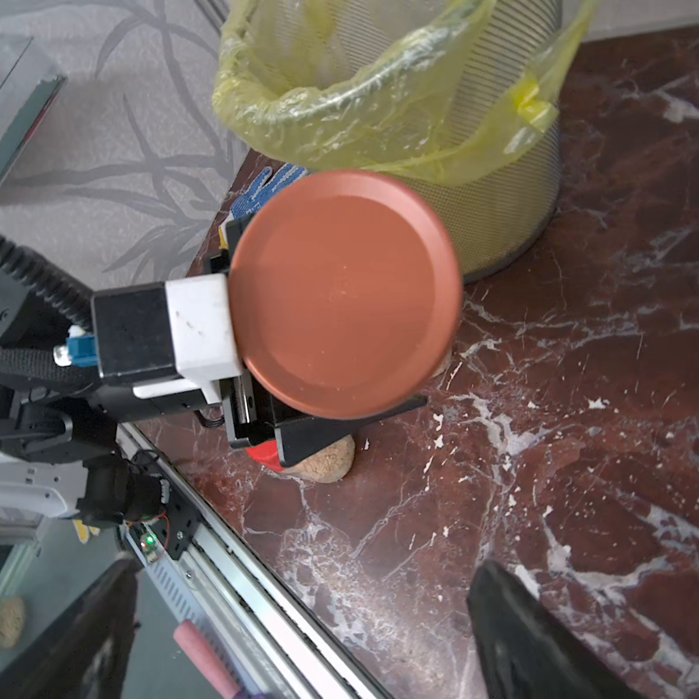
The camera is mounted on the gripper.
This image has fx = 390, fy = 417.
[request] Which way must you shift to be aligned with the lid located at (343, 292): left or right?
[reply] right
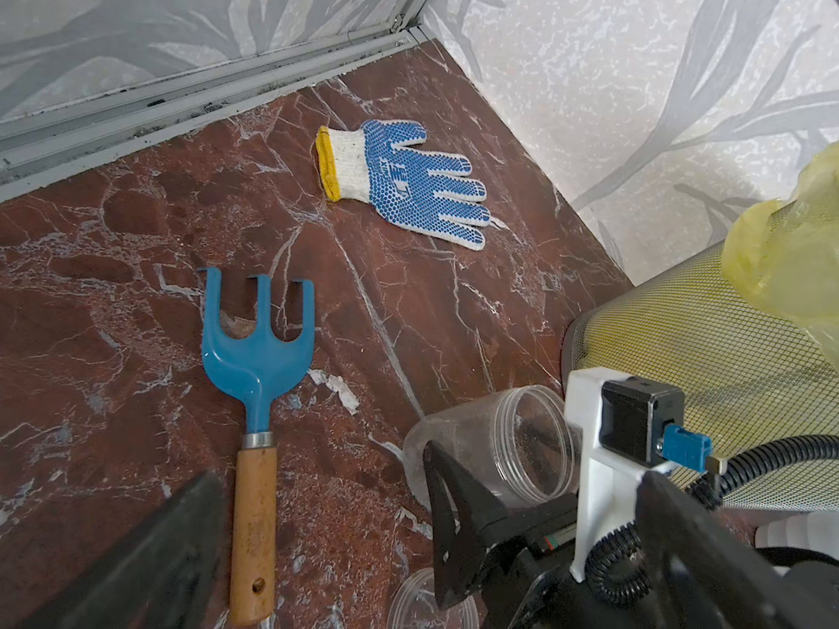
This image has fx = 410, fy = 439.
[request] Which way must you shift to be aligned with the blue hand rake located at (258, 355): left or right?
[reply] left
